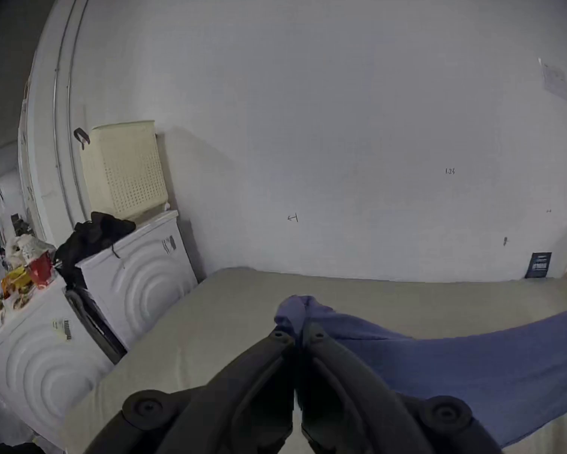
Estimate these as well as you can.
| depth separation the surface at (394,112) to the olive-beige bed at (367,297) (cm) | 12.5 |
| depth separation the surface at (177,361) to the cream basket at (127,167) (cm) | 25.1 |
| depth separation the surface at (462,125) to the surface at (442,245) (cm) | 17.8 |
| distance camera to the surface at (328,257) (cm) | 92.2 |
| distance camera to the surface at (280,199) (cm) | 90.9 |
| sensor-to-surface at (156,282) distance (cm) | 87.4 |
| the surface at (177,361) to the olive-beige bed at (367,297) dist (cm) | 71.9 |
